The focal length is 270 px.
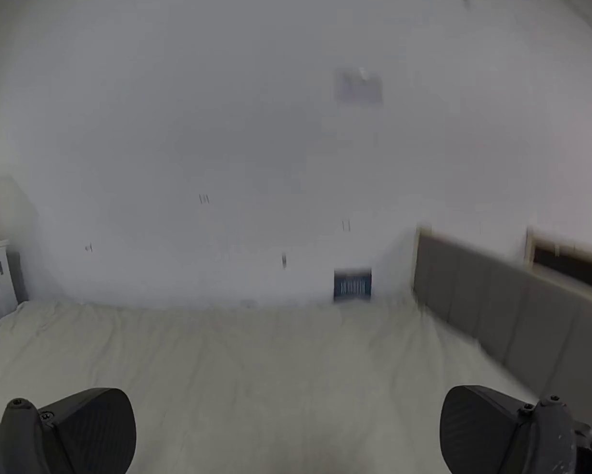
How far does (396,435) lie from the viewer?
42.1 centimetres

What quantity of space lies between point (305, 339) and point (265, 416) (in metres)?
0.344

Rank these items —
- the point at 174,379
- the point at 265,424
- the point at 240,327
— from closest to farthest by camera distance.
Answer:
the point at 265,424, the point at 174,379, the point at 240,327

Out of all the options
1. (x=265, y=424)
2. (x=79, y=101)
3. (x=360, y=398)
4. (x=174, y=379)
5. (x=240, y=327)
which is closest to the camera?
(x=265, y=424)

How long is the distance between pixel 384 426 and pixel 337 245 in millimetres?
821

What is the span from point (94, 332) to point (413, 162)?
1.507 meters

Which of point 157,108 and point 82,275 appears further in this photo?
point 82,275

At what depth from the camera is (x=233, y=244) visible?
1.158 m

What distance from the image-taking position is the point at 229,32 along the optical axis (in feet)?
3.310

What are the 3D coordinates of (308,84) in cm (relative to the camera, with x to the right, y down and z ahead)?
(5.6, -66.4, 108.1)

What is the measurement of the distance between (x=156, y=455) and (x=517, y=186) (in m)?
1.899

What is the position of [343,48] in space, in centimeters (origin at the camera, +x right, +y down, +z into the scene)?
(21.8, -87.1, 106.2)

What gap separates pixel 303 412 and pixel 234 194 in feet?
2.877

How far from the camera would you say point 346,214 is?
1.179m

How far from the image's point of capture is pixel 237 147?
1.099 m

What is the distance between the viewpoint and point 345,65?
107.6 cm

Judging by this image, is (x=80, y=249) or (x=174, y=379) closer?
(x=174, y=379)

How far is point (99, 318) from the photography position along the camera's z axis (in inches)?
35.34

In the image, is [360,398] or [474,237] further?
[474,237]

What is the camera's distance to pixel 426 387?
1.789 feet

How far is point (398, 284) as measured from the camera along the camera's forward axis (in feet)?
4.086

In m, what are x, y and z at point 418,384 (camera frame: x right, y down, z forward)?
(0.303, 0.357, 0.561)

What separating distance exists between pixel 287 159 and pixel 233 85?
16.06 inches
